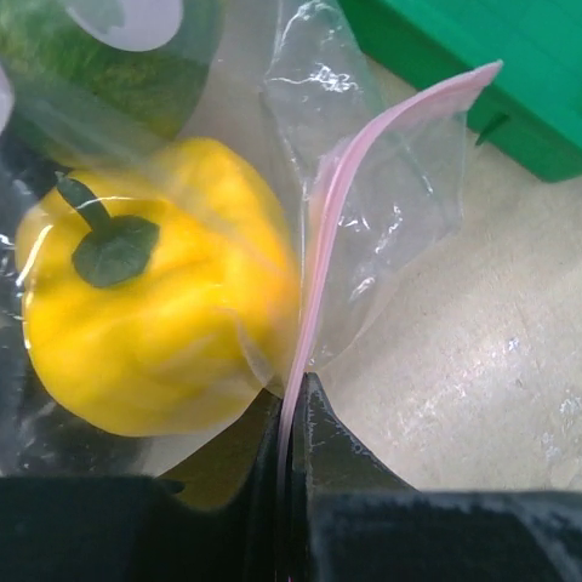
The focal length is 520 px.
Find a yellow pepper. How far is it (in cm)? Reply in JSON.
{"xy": [155, 260], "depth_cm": 11.6}
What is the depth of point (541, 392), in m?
0.263
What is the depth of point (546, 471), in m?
0.262
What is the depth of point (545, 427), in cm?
26.3
